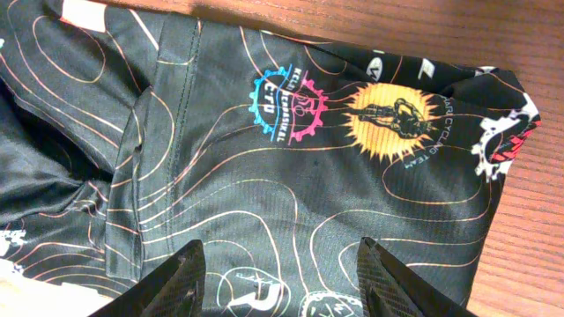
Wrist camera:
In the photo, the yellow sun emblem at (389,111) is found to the right of the gripper.
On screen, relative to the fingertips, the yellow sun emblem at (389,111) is higher.
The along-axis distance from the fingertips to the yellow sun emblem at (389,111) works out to 2in.
